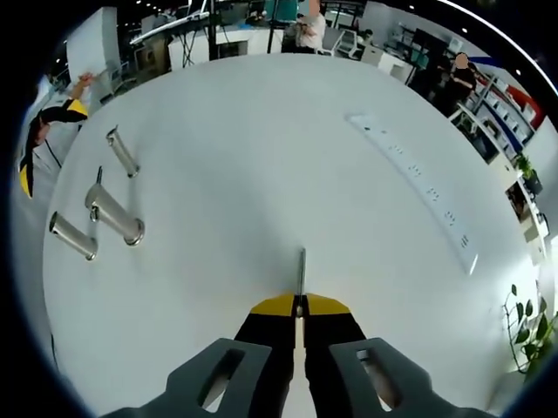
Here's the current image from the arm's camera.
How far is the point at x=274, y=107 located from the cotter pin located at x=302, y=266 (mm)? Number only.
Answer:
232
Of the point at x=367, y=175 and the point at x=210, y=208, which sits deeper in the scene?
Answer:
point at x=367, y=175
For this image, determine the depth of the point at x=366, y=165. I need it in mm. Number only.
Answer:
211
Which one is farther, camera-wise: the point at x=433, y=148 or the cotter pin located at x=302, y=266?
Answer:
point at x=433, y=148
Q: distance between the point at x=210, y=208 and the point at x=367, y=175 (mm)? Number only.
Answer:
174
